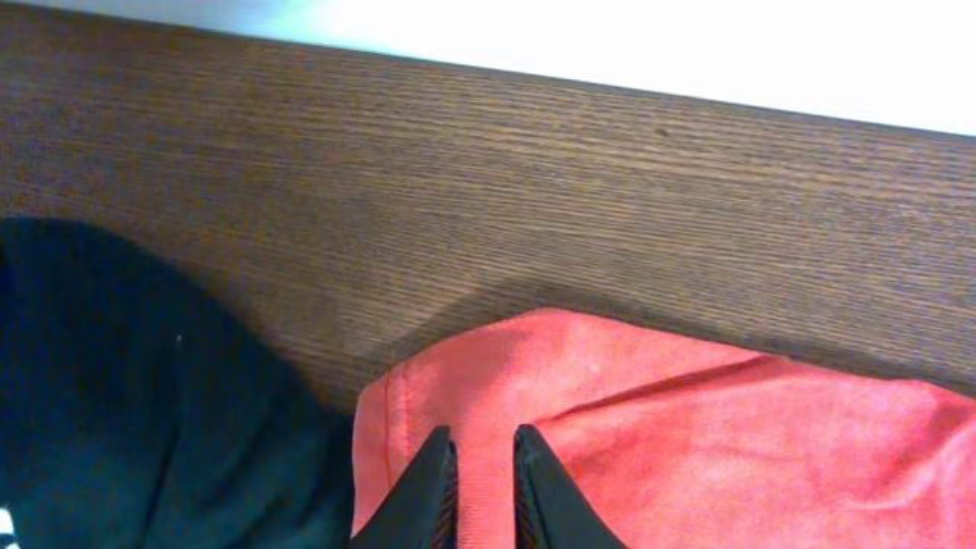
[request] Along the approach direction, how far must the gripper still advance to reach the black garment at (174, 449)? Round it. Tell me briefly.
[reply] 1 inch ahead.
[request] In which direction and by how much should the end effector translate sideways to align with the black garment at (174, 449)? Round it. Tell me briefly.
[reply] 3 inches left.
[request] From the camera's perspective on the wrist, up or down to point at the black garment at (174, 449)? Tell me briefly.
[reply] Move down in the image.
